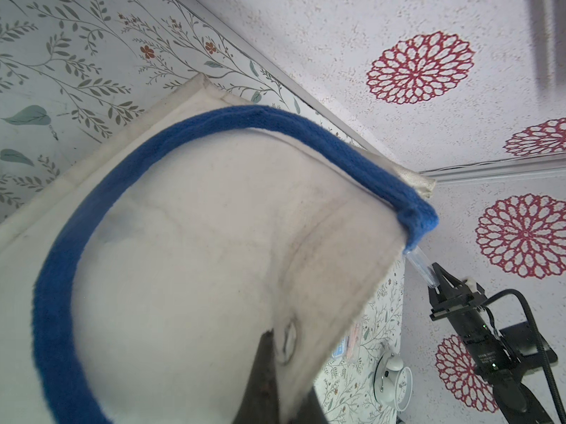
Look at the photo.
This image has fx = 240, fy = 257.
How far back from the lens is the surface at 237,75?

Around 36.9 centimetres

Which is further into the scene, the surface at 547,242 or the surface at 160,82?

The surface at 547,242

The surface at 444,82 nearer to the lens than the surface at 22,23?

No

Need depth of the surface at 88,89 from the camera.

Around 25.6 centimetres

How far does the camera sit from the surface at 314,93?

Around 51.3 centimetres

